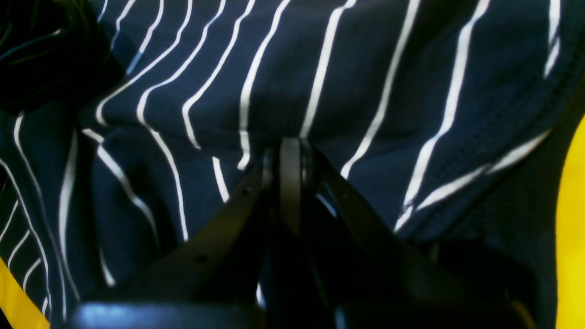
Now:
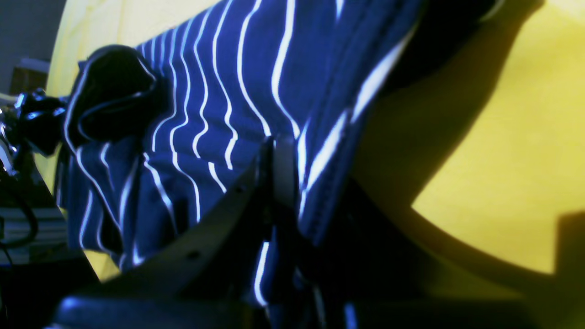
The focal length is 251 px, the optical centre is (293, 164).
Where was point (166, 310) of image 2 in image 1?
on the gripper
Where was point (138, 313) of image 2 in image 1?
on the gripper
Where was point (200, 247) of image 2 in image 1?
on the gripper
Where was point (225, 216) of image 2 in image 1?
on the gripper
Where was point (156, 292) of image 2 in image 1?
on the gripper
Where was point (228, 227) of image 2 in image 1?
on the gripper
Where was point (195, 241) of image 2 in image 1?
on the gripper
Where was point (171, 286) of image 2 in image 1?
on the gripper
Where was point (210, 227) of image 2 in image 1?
on the gripper
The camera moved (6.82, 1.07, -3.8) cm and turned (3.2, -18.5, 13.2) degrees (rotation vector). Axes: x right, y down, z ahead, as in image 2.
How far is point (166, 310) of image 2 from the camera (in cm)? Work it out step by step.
In image 1: it moves with the camera, so can't triangulate
Estimated depth ~ 3.6 cm
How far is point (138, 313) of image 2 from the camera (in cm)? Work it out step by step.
In image 1: it moves with the camera, so can't triangulate
Estimated depth ~ 3.6 cm
